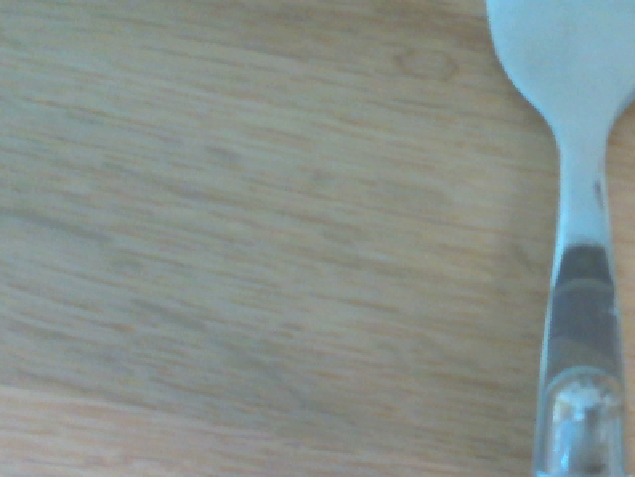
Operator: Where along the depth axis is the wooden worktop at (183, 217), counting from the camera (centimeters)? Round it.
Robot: Approximately 14 cm.
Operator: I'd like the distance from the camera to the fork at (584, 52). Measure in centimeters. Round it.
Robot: Approximately 13 cm.
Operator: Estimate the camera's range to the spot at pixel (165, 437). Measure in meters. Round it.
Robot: Approximately 0.14 m.
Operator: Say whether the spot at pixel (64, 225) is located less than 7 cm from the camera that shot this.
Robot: No.
